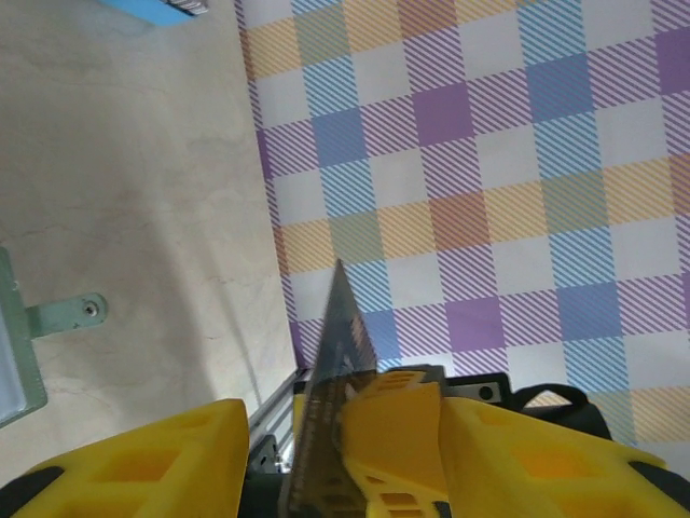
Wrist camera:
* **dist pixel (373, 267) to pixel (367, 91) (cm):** 30.2
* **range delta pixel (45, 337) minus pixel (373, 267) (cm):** -46.3
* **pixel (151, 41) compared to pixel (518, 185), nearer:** pixel (151, 41)
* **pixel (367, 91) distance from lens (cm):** 72.1
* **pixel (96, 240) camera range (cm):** 33.7
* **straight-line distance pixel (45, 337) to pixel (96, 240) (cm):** 8.7
